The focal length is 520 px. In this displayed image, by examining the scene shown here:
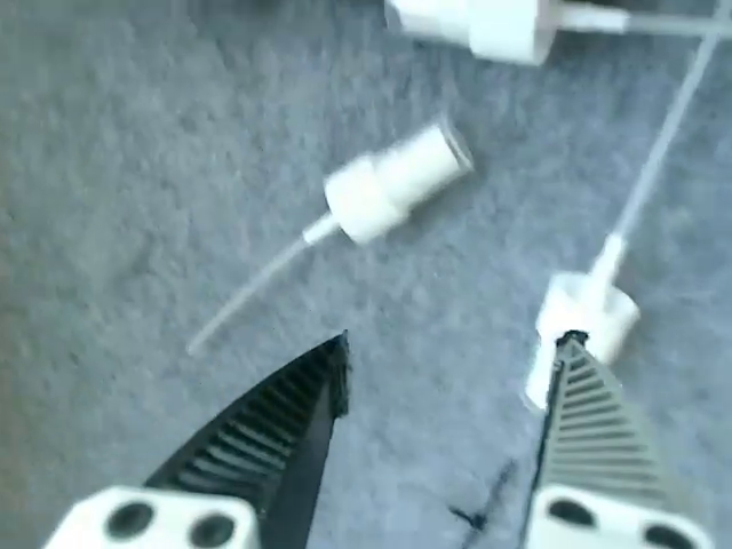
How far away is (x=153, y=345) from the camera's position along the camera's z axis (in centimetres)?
22.9

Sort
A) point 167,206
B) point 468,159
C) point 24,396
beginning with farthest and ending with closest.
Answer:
1. point 24,396
2. point 167,206
3. point 468,159

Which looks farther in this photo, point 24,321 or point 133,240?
point 24,321

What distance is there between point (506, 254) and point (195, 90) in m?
0.119

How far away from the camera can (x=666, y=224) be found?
0.472ft

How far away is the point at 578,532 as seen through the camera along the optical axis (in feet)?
0.230

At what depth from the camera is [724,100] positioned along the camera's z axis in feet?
0.427

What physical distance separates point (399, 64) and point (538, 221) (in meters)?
0.062

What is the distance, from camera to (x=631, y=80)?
0.135 metres

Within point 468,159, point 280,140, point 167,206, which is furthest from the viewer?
point 167,206

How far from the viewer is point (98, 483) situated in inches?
11.04

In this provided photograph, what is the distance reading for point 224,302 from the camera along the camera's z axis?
0.678 ft

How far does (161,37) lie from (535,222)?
138 mm

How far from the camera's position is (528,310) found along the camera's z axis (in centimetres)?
16.5

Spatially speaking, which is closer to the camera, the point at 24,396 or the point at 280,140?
the point at 280,140

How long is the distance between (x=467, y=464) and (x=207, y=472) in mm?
132

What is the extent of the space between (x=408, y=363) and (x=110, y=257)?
134mm

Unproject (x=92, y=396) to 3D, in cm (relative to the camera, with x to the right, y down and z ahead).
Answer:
(-13.5, 6.1, 25.6)

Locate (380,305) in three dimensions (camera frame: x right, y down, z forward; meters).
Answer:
(0.005, 0.012, 0.183)

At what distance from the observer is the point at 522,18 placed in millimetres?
117

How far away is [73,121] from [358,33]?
121 millimetres

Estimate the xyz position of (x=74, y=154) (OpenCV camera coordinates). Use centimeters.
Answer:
(-11.6, -4.7, 20.7)

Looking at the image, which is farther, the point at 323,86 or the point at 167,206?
the point at 167,206
